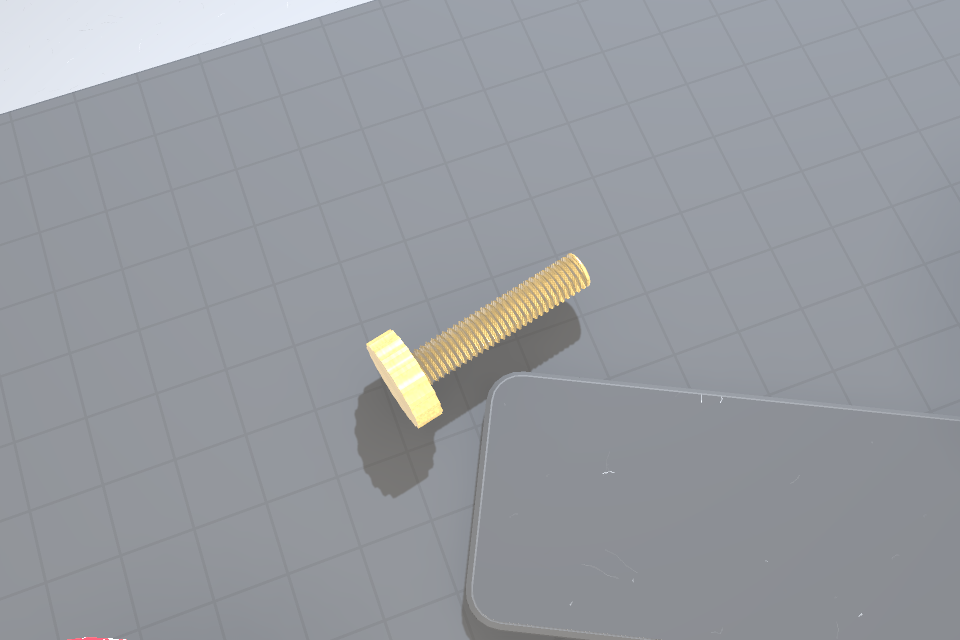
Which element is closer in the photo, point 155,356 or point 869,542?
point 869,542

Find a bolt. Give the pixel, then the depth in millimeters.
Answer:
(469, 337), 303 millimeters

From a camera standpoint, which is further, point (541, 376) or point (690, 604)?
point (541, 376)

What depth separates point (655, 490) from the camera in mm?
298

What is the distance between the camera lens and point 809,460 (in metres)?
0.30

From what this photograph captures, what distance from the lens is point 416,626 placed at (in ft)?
0.96

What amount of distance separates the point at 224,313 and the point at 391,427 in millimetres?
64

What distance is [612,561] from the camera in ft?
0.96

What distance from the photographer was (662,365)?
0.32 meters

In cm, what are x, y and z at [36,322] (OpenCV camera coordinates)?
(-13.8, 0.1, 32.4)

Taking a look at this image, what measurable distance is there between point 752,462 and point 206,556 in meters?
0.16

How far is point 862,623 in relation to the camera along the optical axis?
0.938ft

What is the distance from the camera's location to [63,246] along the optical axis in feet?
1.09

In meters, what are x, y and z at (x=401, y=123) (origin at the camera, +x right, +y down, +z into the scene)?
(-0.026, -0.066, 0.349)

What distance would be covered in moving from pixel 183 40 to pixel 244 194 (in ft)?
3.29

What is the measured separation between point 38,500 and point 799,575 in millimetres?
219

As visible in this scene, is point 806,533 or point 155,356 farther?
point 155,356

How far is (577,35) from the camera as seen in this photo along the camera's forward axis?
1.183 ft
